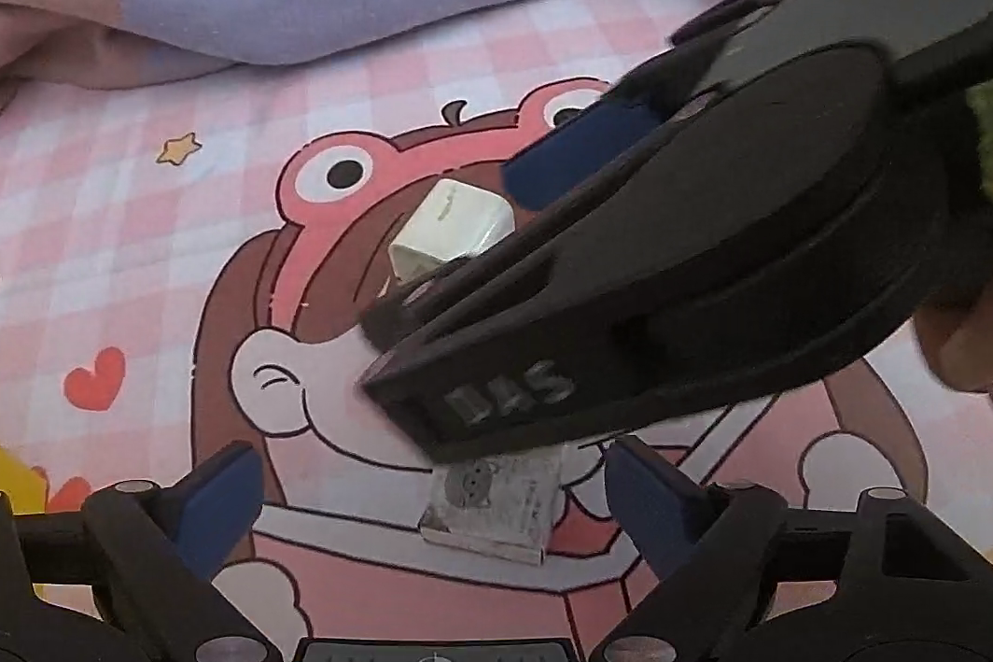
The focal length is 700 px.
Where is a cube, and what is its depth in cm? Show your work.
Position in the image: (451, 232)
Endpoints: (388, 247), (502, 198)
Span in the image = sqrt((502 - 388)^2 + (247 - 198)^2) = 124 px
True span: about 3.6 cm
Depth = focal length * true span / span in the image = 700 * 3.6 / 124 = 20.3 cm
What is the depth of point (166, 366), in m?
0.210
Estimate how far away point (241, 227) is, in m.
0.244
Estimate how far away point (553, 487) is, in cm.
16.8
